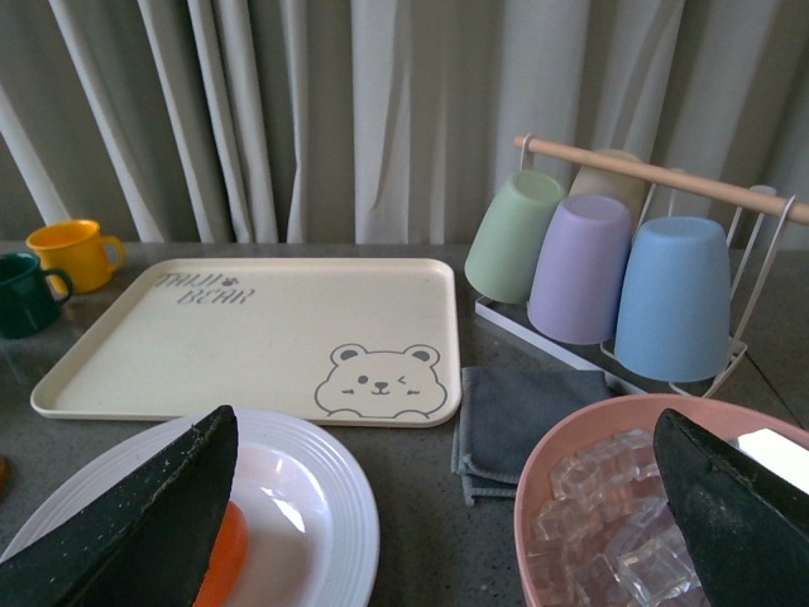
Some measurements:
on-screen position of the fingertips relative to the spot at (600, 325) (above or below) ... below
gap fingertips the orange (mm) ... 245
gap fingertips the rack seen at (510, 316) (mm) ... 441
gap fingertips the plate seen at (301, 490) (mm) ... 273
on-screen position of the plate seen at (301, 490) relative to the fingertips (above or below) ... below
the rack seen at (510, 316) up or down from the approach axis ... down
